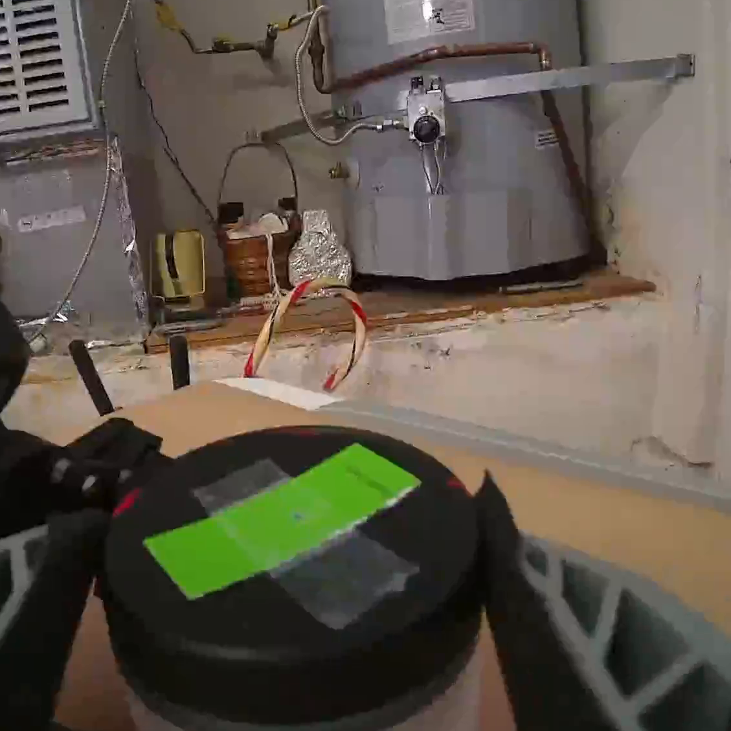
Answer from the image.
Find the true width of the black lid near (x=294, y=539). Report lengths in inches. About 2.3 inches
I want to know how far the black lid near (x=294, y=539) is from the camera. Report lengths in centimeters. About 10.4 centimeters
